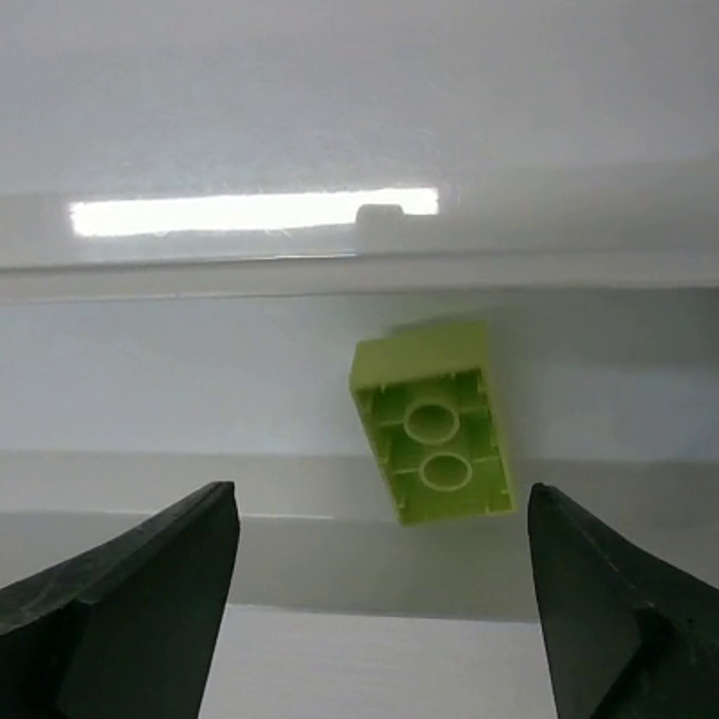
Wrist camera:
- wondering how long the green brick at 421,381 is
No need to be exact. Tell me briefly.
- Roughly 2 inches at its longest.
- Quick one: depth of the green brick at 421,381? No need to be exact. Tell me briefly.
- I'd estimate 7 inches.
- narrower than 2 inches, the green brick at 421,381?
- yes
